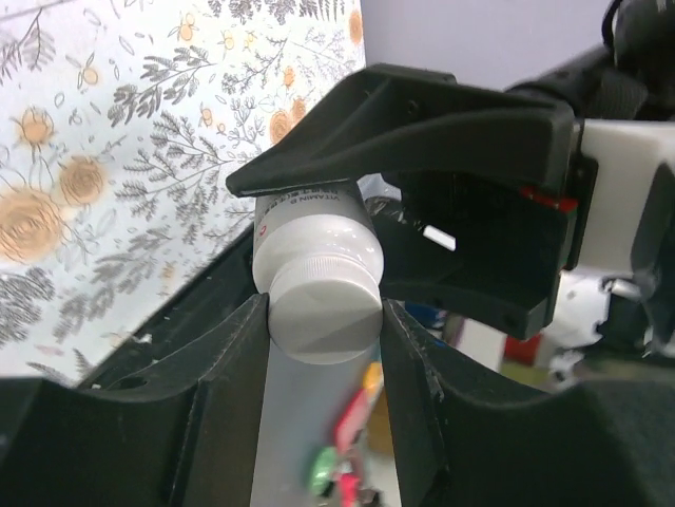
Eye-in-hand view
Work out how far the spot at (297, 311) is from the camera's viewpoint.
13.3 cm
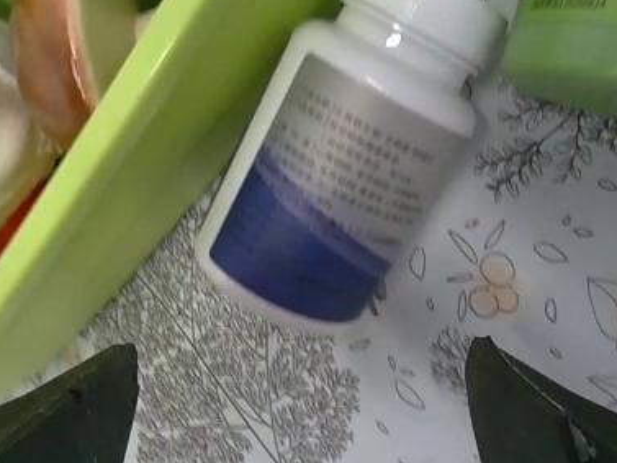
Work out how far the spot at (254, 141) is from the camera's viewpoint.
15.3 cm
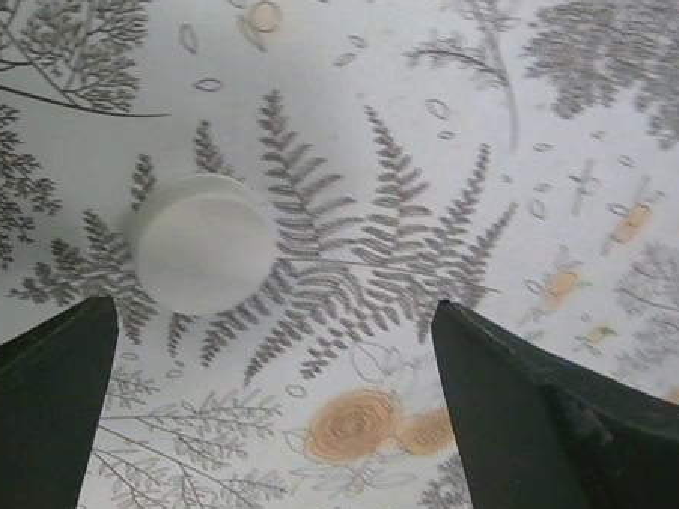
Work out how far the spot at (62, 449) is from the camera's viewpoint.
11.1 cm
